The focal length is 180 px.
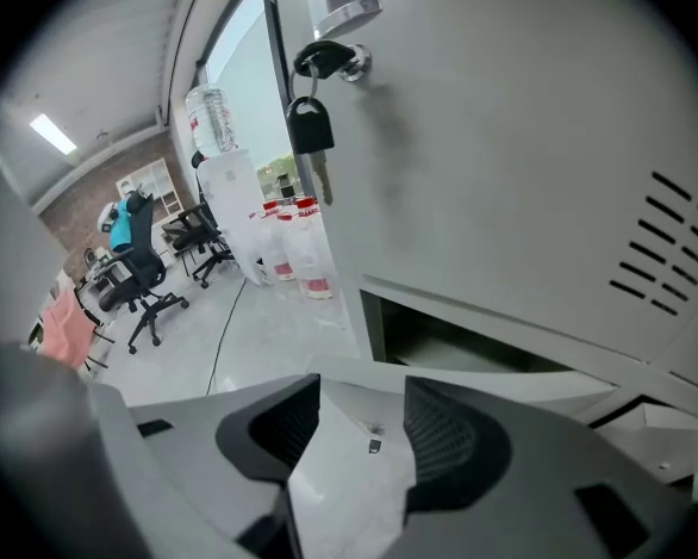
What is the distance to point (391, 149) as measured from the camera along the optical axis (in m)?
0.082

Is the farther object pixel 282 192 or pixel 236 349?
pixel 282 192

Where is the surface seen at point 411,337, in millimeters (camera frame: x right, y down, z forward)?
(132, 124, 355)

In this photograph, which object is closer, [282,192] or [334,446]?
[334,446]

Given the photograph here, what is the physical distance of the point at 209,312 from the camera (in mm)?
1073

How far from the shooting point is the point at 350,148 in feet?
0.313

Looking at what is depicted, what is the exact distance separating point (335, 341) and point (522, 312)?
665 millimetres

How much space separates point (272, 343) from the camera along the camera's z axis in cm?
74.6

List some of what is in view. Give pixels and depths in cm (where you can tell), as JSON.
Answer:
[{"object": "key", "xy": [310, 129], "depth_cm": 6.8}, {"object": "grey lockers", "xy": [523, 162]}]

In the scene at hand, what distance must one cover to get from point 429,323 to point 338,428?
400 millimetres

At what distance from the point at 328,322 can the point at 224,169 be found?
1.003 metres

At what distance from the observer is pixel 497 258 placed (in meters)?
0.077

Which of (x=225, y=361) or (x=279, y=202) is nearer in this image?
(x=225, y=361)

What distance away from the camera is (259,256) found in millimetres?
1088

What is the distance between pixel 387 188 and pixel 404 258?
46mm

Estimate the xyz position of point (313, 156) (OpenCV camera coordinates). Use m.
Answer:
(-0.017, -0.057, 0.075)

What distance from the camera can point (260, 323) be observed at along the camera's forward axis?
0.867 metres

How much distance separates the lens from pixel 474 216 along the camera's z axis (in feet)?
0.244
